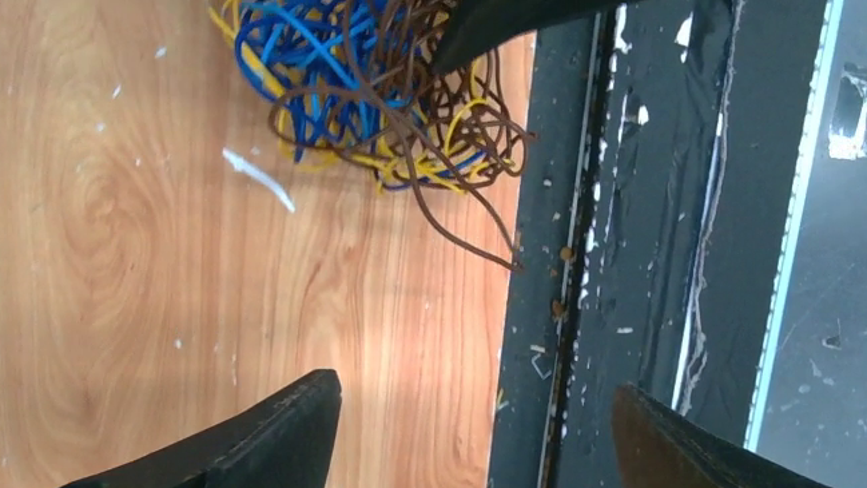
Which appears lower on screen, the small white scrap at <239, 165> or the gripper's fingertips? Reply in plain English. The gripper's fingertips are lower in the 2D image.
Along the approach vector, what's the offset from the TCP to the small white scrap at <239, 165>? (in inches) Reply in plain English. 4.2 inches from the fingertips.
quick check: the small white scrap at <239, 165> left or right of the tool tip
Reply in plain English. Easy: left.
